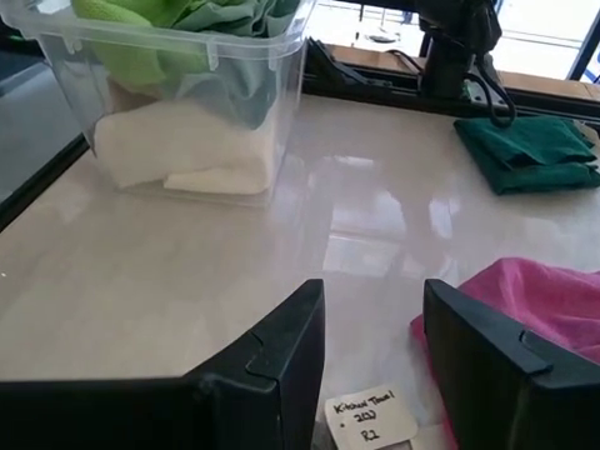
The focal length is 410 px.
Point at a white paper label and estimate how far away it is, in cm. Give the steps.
Pixel: (370, 419)
Endpoints: (331, 429), (409, 410)
Size in the image = √((409 − 331)² + (429 − 410)²) = 80 px
True size ≈ 4.8 cm
Distance from the camera = focal length × true size ÷ size in the image = 410 × 4.8 ÷ 80 = 24.6 cm
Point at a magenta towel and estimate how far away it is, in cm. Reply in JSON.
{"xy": [558, 314], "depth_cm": 23.6}
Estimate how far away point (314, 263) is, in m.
0.31
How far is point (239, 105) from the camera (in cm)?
28.8
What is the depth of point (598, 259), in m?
0.35
